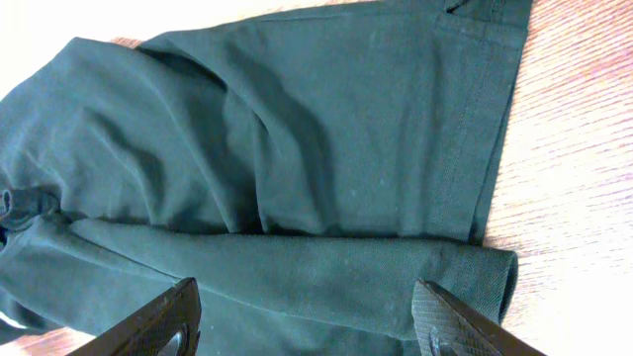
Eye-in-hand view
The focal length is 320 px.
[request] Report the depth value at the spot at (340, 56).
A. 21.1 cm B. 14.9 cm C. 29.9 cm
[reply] A
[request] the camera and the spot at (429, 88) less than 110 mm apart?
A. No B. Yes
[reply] A
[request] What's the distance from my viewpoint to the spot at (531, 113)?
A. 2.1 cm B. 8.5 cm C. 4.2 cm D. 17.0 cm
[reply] D
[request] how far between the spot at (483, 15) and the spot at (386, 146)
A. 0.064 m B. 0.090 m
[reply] B
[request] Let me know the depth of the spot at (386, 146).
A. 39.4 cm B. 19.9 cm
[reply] B
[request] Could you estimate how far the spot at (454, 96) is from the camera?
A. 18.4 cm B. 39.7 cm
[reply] A
